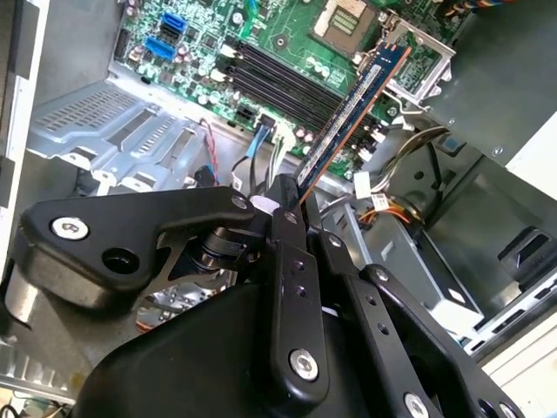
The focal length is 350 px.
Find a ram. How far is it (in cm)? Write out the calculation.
Pixel: (352, 114)
Edge pixels: (297, 182), (396, 45)
Span in pixels = sqrt((396 - 297)^2 + (182 - 45)^2) = 169 px
True span ≈ 6.5 cm
Distance from the camera = focal length * true span / span in pixels = 350 * 6.5 / 169 = 13.5 cm
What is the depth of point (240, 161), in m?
0.330
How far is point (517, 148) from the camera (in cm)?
19.0
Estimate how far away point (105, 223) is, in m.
0.073
